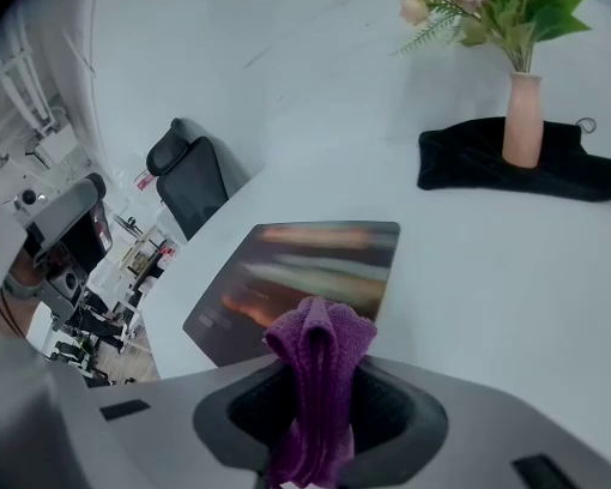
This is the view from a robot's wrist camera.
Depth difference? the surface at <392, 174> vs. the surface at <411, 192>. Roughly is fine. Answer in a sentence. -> From the camera, the surface at <392, 174> is more distant than the surface at <411, 192> by 0.05 meters.
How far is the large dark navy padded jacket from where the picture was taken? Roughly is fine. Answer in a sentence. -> I'd need a view that shows the large dark navy padded jacket, and this one doesn't.
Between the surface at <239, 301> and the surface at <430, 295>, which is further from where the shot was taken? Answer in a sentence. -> Of the surface at <430, 295> and the surface at <239, 301>, the one farther from the camera is the surface at <239, 301>.
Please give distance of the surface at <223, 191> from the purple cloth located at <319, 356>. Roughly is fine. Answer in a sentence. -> The real-world distance between the surface at <223, 191> and the purple cloth located at <319, 356> is approximately 0.82 meters.
